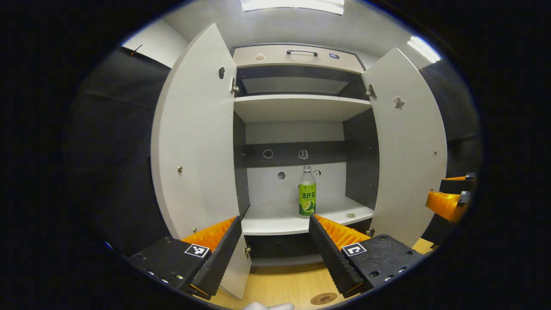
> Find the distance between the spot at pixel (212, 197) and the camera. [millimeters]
216 mm from the camera.
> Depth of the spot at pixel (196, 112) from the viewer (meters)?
0.174 m or so.
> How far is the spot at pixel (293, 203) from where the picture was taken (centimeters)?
Roughly 63.9 cm from the viewpoint.
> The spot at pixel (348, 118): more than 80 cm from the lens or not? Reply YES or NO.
NO
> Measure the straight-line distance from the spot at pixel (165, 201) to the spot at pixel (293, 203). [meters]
Straight line: 0.604 m.
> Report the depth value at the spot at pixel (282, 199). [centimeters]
It's roughly 64.5 cm from the lens.
